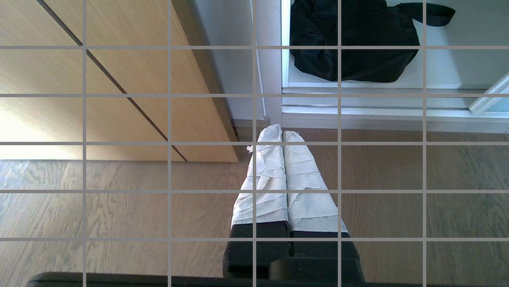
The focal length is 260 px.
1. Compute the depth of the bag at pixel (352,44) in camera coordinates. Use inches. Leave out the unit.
29
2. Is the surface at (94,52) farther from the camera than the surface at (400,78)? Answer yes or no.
No.
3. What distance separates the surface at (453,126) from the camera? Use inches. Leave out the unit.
29
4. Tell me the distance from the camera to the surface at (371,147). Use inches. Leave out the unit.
30
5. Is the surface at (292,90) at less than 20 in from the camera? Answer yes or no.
No.
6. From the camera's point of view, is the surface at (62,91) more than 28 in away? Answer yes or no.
No.
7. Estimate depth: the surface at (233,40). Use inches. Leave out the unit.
19
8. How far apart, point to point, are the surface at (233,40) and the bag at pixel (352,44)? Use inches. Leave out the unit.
17
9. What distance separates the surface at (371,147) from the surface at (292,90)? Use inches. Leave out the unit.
11
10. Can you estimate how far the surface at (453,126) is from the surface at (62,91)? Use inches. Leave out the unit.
38
